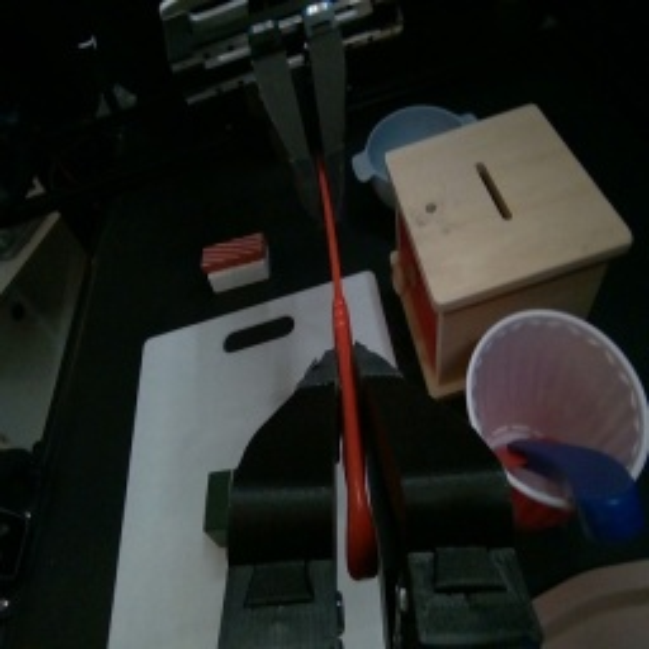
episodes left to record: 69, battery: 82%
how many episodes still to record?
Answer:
69 episodes
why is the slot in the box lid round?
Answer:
It isn't, it's a long narrow slit.
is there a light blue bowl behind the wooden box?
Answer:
Yes, a light blue bowl is partly visible behind it.
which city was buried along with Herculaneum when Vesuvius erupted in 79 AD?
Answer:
Pompeii was buried in the same eruption.
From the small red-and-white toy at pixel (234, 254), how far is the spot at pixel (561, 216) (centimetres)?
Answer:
About 33.2 cm.
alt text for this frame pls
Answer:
A robot gripper holds a thin red utensil above a dark table with a cutting board, a wooden box and a cup.
